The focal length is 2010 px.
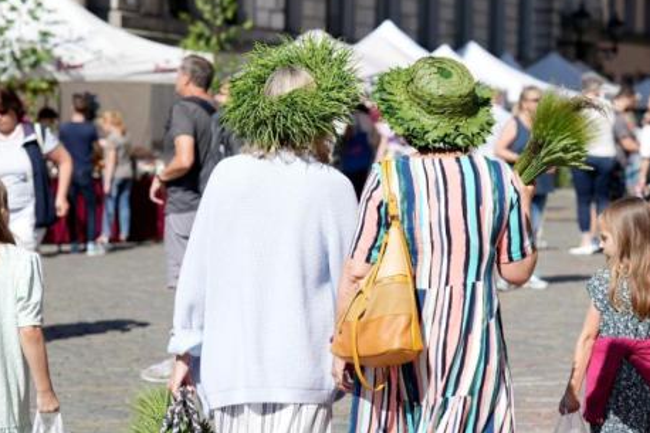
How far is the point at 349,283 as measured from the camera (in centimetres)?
513

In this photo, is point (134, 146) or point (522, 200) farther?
point (134, 146)

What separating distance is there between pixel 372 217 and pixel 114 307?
29.5 feet

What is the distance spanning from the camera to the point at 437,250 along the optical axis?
200 inches

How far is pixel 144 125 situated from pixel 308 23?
1013 cm

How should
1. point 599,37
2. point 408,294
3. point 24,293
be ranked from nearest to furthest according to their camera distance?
point 408,294 < point 24,293 < point 599,37

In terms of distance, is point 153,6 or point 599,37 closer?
point 153,6

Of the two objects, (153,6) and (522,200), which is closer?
(522,200)

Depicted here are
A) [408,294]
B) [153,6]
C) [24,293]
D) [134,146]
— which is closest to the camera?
[408,294]

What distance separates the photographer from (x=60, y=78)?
21.3 meters

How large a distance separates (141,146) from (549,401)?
14.1 m

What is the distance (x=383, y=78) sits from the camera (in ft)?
17.4

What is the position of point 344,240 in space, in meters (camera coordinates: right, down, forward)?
(0.05, 0.06, 5.32)

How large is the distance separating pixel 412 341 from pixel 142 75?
1529 centimetres

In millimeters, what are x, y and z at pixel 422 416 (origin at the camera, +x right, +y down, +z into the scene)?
(246, 507, 5093)

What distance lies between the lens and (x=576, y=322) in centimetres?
1317

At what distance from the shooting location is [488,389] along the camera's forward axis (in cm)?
512

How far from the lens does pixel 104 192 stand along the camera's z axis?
66.1 feet

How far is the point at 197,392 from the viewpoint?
18.1 feet

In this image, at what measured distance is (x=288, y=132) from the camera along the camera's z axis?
5.29 m

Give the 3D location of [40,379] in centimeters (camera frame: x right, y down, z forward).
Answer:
(-84, 48, 595)

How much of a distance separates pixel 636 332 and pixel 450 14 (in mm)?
36912

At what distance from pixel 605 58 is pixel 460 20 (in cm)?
911
